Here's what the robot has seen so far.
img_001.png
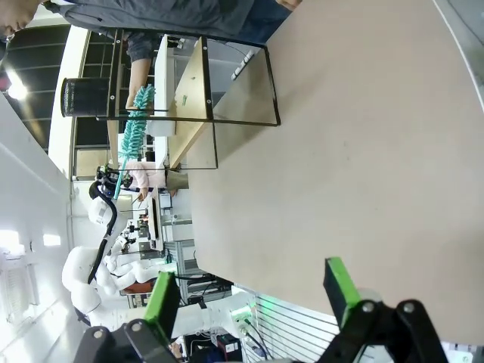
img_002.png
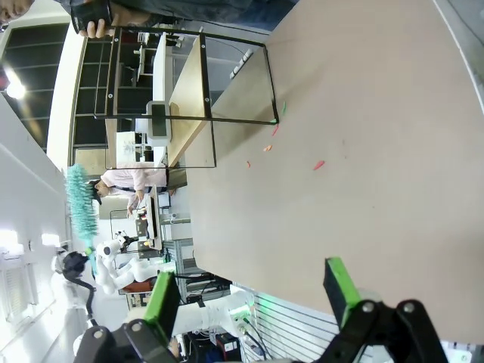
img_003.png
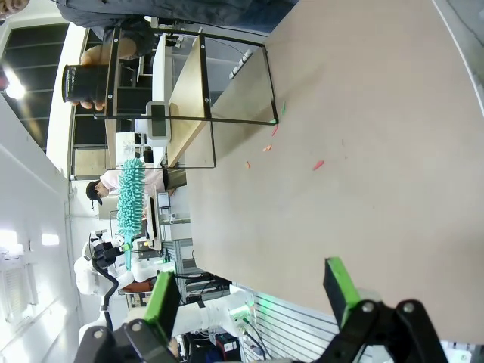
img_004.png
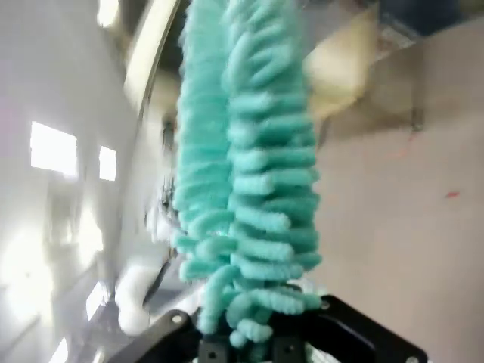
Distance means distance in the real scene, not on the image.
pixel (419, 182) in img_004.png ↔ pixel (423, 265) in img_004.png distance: 151 mm
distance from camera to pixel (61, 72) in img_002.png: 4431 mm
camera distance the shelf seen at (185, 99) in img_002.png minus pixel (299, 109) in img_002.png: 119 mm
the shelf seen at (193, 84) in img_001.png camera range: 561 mm
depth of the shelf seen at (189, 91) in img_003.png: 577 mm
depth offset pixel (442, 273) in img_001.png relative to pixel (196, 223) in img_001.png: -947 mm
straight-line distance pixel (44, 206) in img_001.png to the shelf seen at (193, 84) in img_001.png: 4114 mm
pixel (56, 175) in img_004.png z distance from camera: 2383 mm
